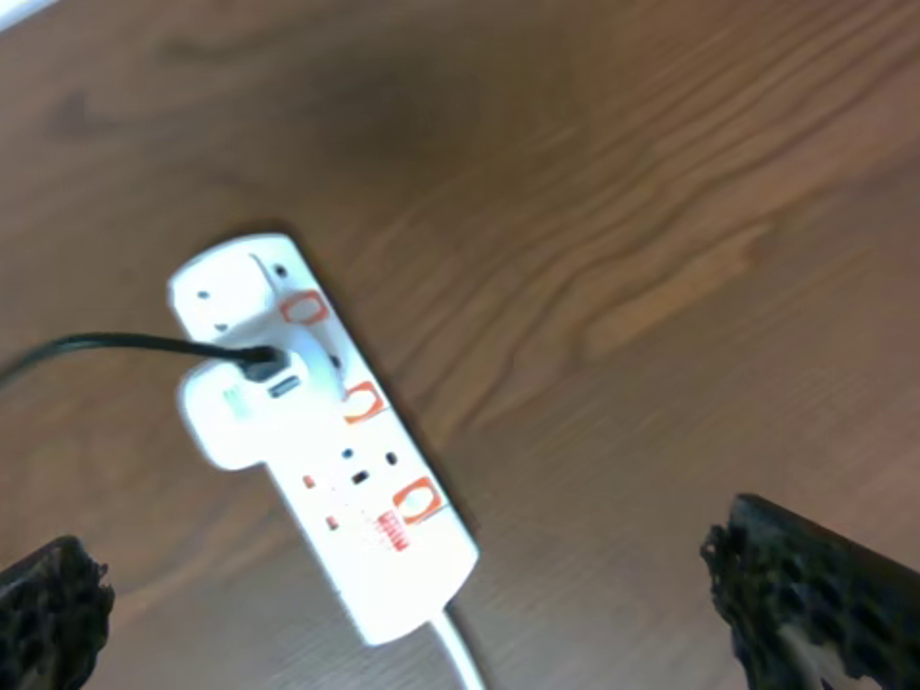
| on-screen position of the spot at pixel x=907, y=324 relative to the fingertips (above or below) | Above. |
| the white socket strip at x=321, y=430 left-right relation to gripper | Left. |
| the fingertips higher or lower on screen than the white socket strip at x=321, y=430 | Lower. |
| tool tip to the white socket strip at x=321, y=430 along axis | 187 mm. |
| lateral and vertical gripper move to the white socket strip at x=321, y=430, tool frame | 32 mm to the left, 94 mm down. |
